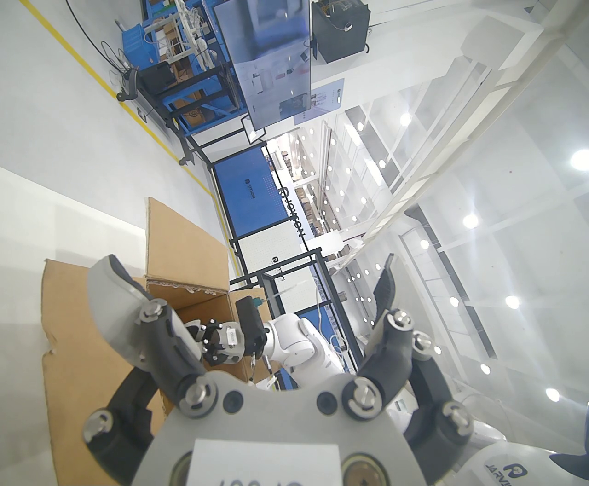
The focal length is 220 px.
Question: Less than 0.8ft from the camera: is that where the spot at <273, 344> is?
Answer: No

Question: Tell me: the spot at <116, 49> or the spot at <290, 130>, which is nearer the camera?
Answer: The spot at <116, 49>

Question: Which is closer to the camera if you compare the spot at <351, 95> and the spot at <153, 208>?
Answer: The spot at <153, 208>

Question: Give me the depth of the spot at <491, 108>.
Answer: About 11.3ft

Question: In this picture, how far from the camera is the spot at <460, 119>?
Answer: About 11.8ft

